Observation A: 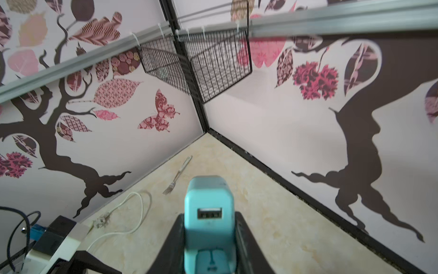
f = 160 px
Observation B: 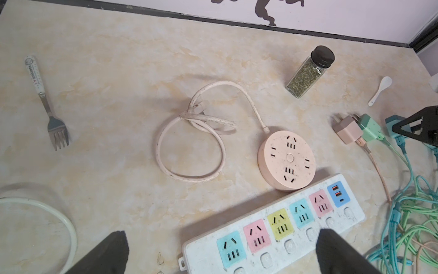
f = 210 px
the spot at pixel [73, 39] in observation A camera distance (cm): 42.3
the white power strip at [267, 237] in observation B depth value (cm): 30.9
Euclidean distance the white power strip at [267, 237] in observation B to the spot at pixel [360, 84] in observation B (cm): 46.3
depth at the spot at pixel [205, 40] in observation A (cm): 46.3
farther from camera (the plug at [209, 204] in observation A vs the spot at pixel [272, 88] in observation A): spot at pixel [272, 88] in observation A
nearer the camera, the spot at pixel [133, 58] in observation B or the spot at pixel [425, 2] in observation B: spot at pixel [133, 58] in observation B
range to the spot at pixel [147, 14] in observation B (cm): 47.4
